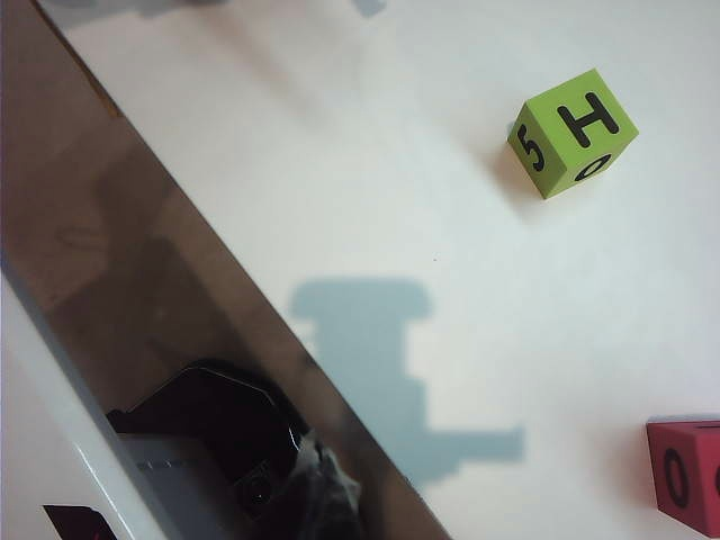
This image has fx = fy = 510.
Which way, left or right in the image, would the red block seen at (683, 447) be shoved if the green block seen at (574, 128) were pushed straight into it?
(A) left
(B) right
B
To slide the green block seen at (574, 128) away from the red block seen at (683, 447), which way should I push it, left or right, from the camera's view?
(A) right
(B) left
B
